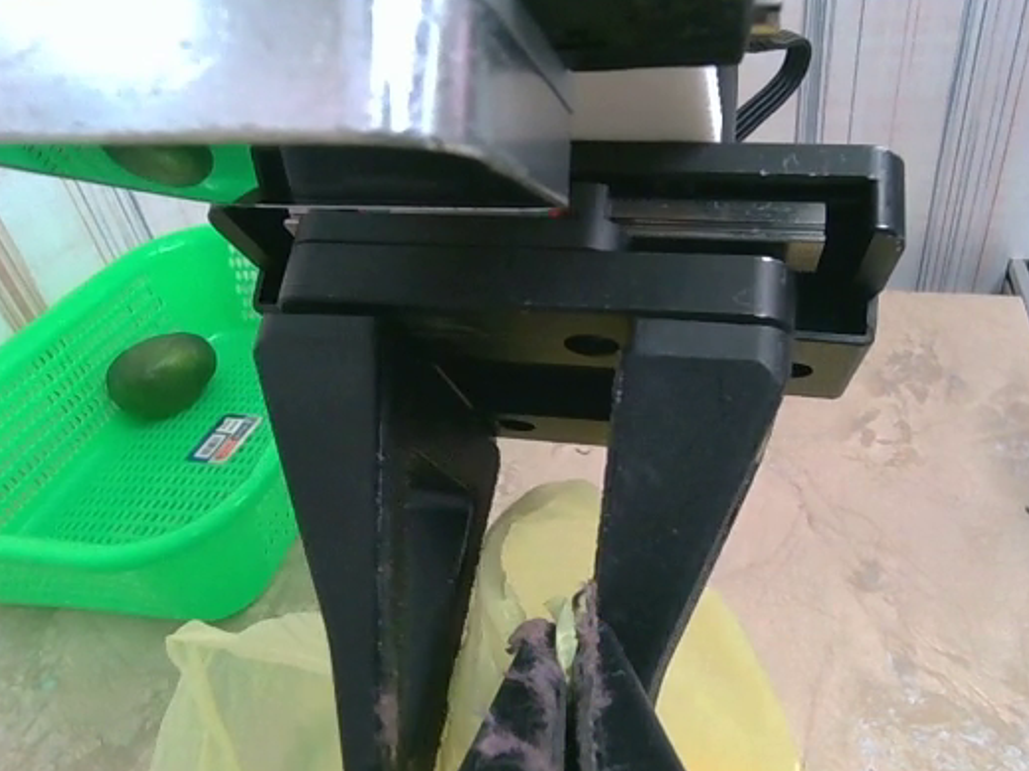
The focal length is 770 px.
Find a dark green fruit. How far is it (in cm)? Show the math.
Location: (161, 376)
Opposite edges: (145, 340), (180, 410)
Size in pixels = sqrt((180 - 145)^2 + (410 - 340)^2) = 78 px
Actual size ≈ 6.0 cm
Depth = focal length * actual size / size in pixels = 770 * 6.0 / 78 = 59.2 cm
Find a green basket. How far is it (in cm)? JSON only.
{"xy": [70, 505], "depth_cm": 53.2}
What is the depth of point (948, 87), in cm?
60.5
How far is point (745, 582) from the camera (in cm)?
42.1
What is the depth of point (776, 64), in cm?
62.5
